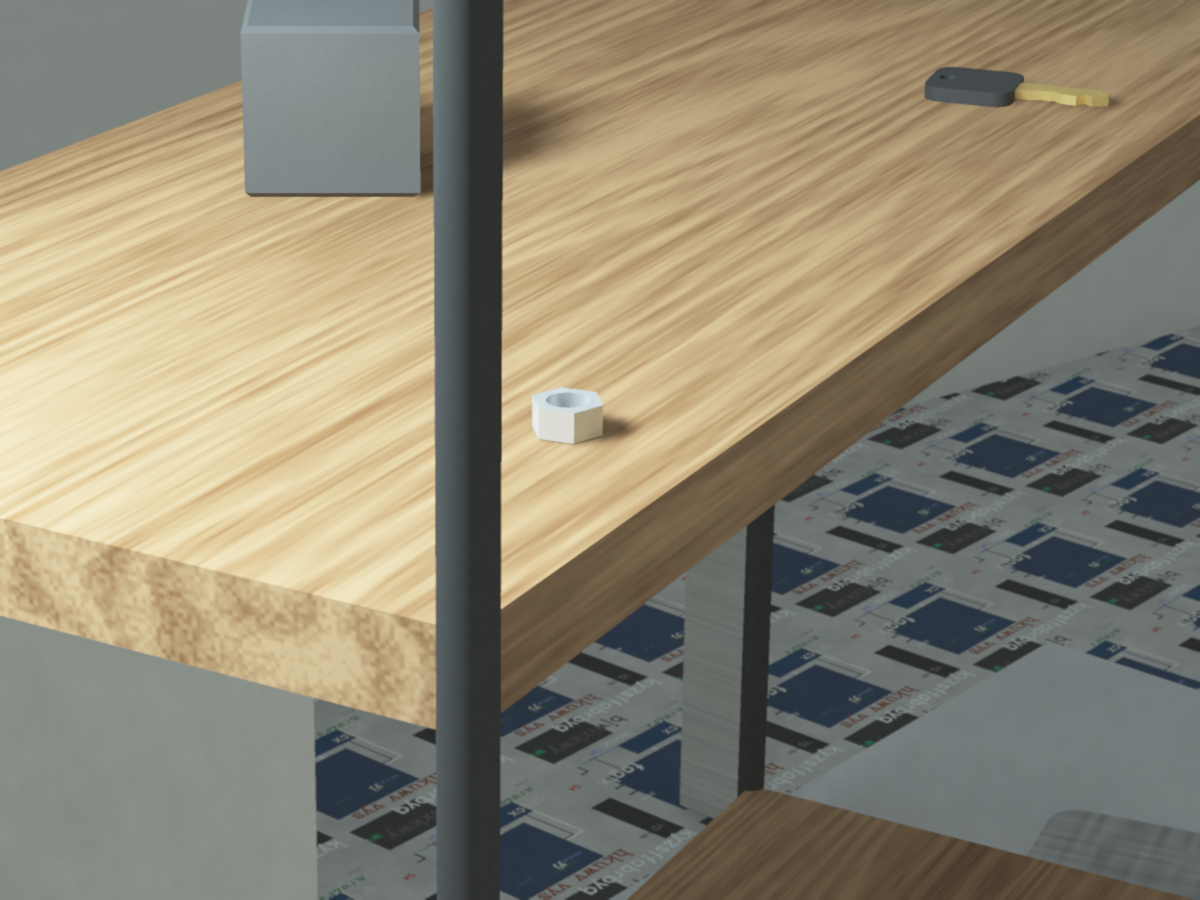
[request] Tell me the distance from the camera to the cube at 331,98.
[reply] 56.5 cm
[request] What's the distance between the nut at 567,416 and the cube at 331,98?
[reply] 13.1 cm
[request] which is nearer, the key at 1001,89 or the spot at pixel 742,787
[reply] the key at 1001,89
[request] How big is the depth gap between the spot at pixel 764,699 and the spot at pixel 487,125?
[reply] 59.0 cm
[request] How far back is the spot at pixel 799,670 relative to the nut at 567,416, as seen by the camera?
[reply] 276.9 cm
